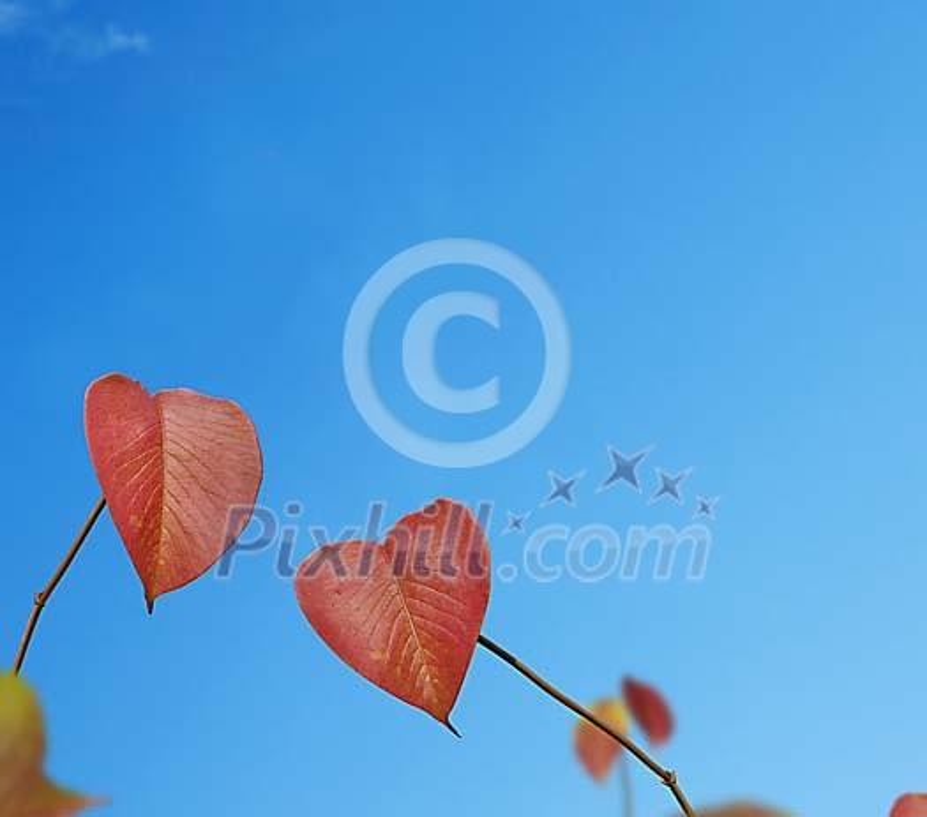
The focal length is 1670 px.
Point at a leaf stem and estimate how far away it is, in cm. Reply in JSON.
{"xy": [53, 584], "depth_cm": 44.5}
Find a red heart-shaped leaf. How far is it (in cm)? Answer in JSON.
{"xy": [172, 475], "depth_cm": 44.5}
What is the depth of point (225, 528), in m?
0.436
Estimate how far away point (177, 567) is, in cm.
43.2
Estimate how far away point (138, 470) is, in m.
0.445
